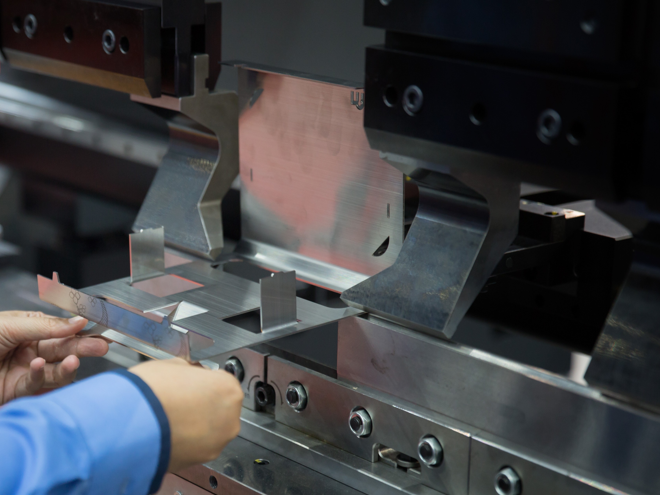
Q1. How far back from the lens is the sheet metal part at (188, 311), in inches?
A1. 57.9 in

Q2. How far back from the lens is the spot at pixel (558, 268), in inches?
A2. 59.3 in

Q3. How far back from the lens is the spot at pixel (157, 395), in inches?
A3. 48.8 in

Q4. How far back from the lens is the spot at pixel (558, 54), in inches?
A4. 46.7 in

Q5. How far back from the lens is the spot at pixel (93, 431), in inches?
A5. 46.8 in

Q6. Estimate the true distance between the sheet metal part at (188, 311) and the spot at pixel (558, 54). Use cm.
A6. 44.9 cm

